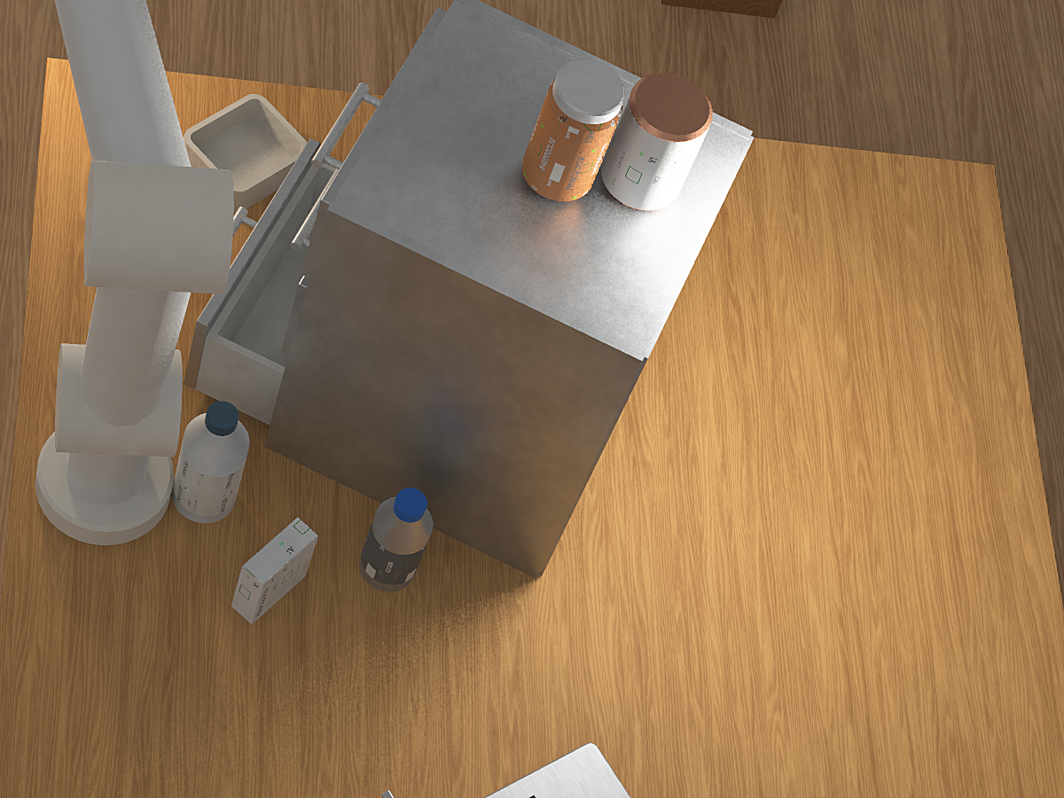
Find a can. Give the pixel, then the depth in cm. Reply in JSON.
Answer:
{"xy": [656, 141], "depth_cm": 218.3}

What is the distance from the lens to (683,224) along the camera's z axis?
2.271 m

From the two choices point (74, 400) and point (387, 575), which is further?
point (387, 575)

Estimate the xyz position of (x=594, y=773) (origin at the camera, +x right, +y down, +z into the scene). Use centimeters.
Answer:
(5.9, 35.3, 241.2)

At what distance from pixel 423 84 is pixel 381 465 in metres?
0.395

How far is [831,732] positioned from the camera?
2.505 m

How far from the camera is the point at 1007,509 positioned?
8.826ft

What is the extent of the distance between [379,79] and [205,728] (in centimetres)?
160.5

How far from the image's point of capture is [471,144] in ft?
7.429

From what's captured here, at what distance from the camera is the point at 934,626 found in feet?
8.512

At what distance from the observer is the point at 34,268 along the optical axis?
2578mm

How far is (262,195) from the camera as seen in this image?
2.677 meters

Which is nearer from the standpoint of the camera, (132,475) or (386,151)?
(386,151)

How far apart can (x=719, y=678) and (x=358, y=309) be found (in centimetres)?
53.7

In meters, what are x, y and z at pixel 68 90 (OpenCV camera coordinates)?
(-0.489, -0.325, 2.701)

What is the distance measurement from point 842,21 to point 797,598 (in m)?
1.673

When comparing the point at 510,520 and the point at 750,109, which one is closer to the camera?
the point at 510,520

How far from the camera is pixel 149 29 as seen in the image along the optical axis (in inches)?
83.53

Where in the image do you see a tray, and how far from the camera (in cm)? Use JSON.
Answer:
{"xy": [246, 147], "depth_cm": 271.1}
